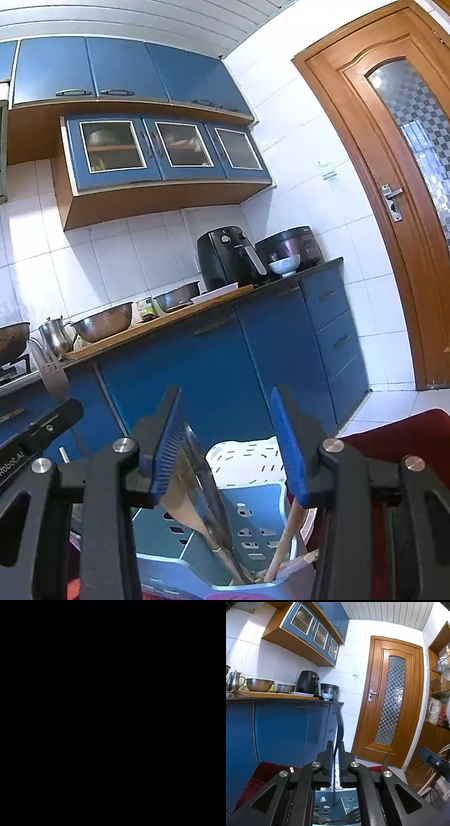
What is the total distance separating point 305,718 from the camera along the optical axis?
0.808 m

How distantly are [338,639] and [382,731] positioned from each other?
1512mm

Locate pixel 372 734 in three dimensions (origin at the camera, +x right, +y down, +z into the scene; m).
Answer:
(0.498, 0.286, 1.438)

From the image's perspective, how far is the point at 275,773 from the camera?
0.279 meters

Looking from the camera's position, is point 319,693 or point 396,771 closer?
point 319,693

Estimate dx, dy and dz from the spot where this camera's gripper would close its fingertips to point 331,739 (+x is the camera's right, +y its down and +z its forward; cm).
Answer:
(-8.5, 32.7, 136.8)

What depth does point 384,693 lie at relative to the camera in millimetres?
1348

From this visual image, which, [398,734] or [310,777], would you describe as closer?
[310,777]

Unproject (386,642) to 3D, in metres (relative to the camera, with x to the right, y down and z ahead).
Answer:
(0.751, -1.113, 1.248)

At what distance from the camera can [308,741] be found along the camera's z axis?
3.031 ft

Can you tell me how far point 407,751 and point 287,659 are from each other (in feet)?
6.620

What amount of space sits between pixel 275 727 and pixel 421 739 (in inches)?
59.93

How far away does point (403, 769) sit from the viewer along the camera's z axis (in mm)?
1249

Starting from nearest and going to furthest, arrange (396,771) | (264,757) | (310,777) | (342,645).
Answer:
(310,777) < (264,757) < (396,771) < (342,645)

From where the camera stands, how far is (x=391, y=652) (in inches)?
49.13

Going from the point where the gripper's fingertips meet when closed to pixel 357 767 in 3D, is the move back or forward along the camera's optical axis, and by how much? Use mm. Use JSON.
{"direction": "back", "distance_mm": 54}

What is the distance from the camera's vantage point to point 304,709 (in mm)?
769

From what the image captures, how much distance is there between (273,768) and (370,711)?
1341mm

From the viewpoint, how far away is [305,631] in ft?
2.432

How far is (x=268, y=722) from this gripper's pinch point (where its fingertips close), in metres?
0.507

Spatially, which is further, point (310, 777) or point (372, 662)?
point (372, 662)

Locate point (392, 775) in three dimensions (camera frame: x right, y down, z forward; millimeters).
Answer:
(40, 44, 60)

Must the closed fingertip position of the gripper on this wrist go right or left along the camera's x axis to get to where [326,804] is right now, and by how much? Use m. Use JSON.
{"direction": "left", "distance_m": 0.019}

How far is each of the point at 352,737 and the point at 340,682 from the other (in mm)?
851

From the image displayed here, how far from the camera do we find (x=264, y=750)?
46.3cm

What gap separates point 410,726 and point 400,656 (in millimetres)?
1041

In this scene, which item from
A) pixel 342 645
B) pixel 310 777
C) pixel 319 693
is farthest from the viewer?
pixel 342 645
